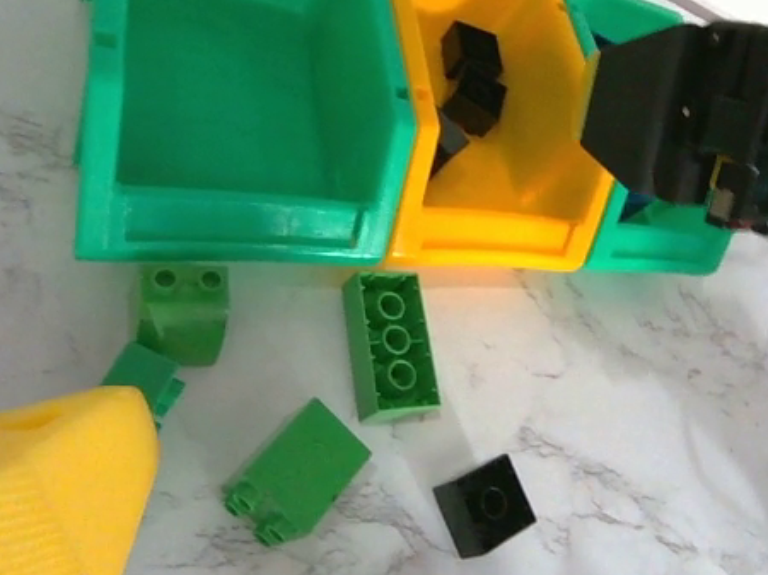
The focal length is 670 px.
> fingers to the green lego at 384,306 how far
The fingertips are 22.0 cm from the green lego at 384,306.
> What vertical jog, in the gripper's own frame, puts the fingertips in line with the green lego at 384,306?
The up/down move of the end effector in its own frame that lines it up with the green lego at 384,306 is 11.6 cm down.
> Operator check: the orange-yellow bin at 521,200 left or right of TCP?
I'm going with right.
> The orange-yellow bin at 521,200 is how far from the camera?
Somewhere near 40.4 cm.
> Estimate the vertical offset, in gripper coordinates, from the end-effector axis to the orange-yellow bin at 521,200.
For the arm to point straight at the orange-yellow bin at 521,200, its up/down shift in the gripper's frame is 11.7 cm down.
